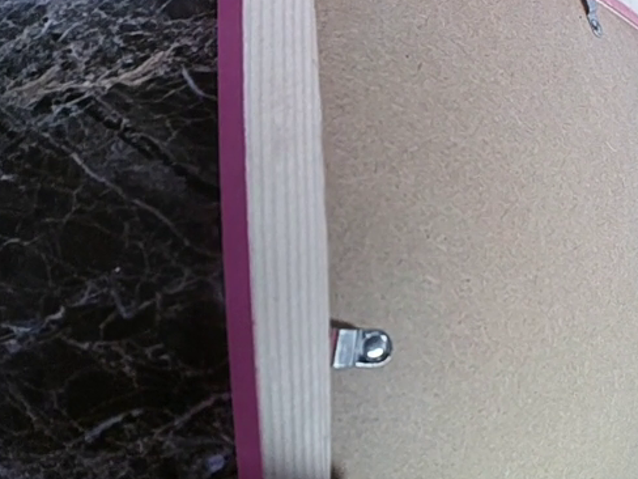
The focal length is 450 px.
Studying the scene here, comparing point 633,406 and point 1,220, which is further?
point 633,406

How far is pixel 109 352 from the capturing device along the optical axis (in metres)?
0.080

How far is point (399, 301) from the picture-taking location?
3.94 inches

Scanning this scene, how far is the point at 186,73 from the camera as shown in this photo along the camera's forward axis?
0.085m

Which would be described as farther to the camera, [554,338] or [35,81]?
[554,338]

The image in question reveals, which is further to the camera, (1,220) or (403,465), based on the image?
(403,465)

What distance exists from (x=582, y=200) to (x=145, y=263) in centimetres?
13.0

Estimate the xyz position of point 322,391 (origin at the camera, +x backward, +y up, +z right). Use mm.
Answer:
(-84, -29, 1)

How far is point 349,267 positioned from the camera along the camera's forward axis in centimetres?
9.5

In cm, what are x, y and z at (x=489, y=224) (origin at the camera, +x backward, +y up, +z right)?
(-11.1, 0.4, 4.4)

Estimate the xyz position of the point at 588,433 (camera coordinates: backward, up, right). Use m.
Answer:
(-0.137, -0.070, 0.103)

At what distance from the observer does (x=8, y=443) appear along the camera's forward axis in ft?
0.229

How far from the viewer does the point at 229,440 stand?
0.091 meters

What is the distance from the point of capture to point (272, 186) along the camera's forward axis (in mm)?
82

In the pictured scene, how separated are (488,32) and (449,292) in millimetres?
75

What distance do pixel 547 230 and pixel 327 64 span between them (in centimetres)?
7.9

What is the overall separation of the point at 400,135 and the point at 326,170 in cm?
2.1

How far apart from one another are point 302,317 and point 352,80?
5.3cm

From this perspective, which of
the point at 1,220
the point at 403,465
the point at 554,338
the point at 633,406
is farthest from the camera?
the point at 633,406

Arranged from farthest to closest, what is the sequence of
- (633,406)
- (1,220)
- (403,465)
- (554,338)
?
(633,406) → (554,338) → (403,465) → (1,220)

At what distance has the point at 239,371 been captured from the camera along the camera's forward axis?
0.081 metres

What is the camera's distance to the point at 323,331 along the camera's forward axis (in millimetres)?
85

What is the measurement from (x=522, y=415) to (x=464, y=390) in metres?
0.029
